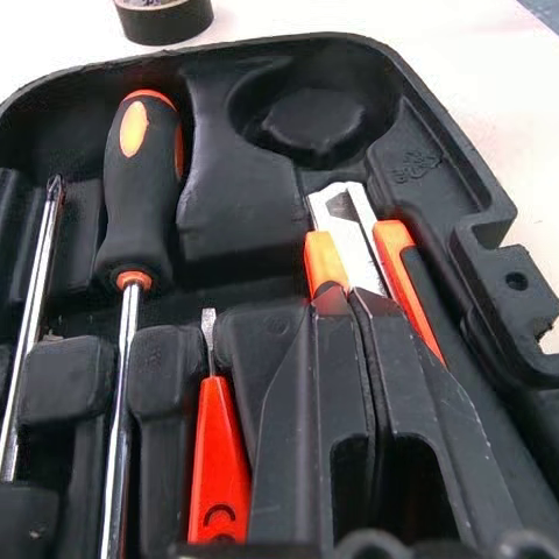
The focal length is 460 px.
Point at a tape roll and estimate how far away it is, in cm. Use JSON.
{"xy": [153, 22], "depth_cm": 23.2}
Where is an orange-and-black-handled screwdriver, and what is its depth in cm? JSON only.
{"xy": [142, 168], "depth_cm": 13.5}
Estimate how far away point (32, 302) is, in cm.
11.3
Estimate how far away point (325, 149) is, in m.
0.15
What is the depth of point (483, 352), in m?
0.10
